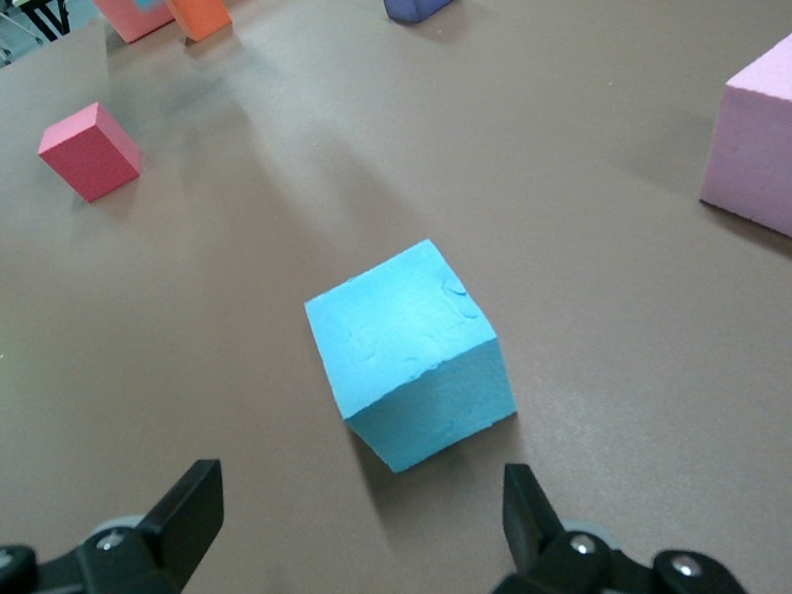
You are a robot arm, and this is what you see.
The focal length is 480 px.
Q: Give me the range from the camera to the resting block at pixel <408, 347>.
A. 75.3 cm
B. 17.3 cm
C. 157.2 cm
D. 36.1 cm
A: B. 17.3 cm
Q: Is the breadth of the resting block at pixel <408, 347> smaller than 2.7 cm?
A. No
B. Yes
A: A. No
